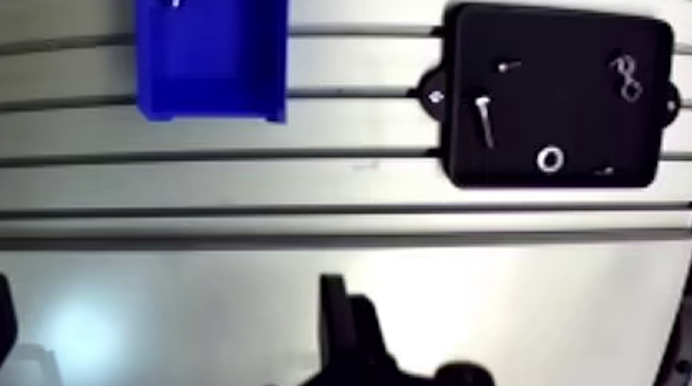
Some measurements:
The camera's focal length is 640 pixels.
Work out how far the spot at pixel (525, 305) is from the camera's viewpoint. 23 inches from the camera.
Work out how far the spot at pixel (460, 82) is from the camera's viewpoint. 20 inches from the camera.
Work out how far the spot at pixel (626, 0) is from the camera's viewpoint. 19 inches from the camera.
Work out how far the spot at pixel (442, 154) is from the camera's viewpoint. 20 inches from the camera.
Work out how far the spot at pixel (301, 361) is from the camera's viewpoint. 23 inches from the camera.
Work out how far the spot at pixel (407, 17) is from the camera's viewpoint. 19 inches from the camera.
